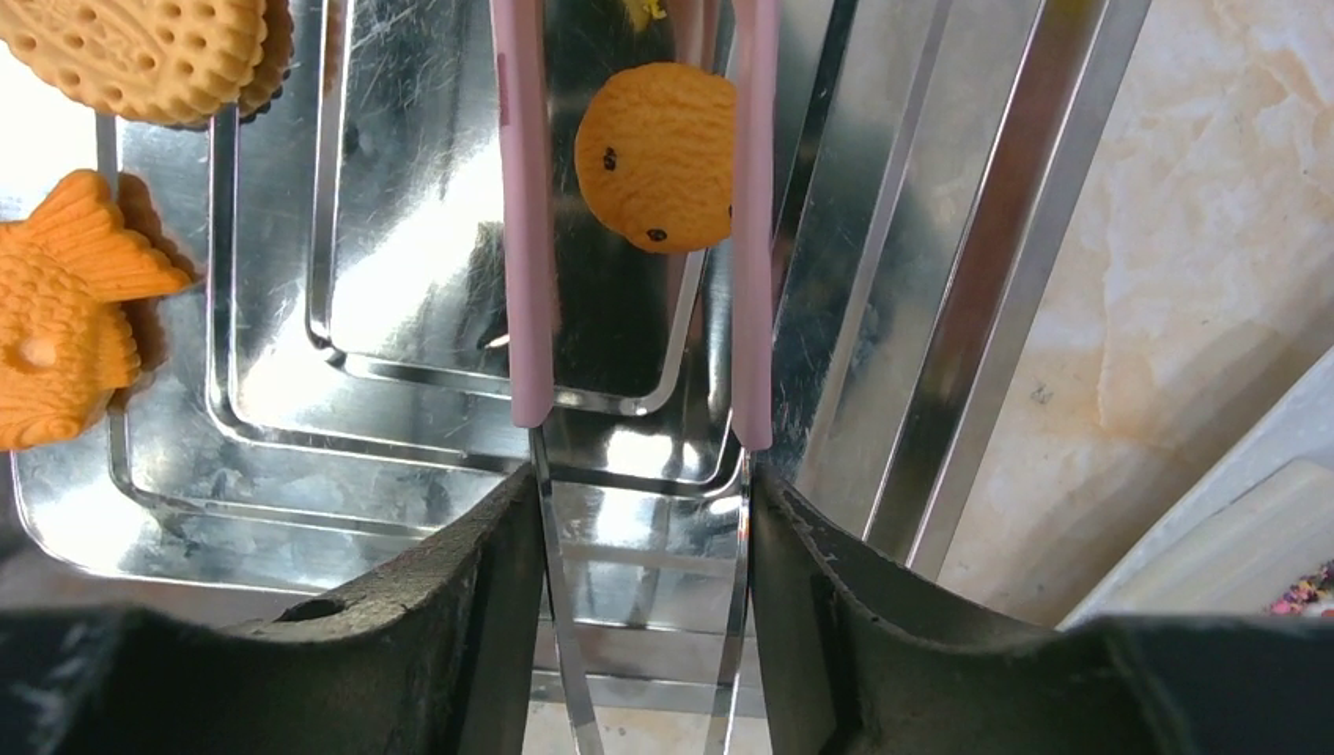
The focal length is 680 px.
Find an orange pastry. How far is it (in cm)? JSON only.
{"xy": [81, 266], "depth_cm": 13.9}
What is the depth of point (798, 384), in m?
0.180
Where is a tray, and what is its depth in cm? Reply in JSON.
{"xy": [312, 436], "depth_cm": 16.9}
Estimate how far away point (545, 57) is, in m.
0.147
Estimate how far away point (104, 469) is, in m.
0.165
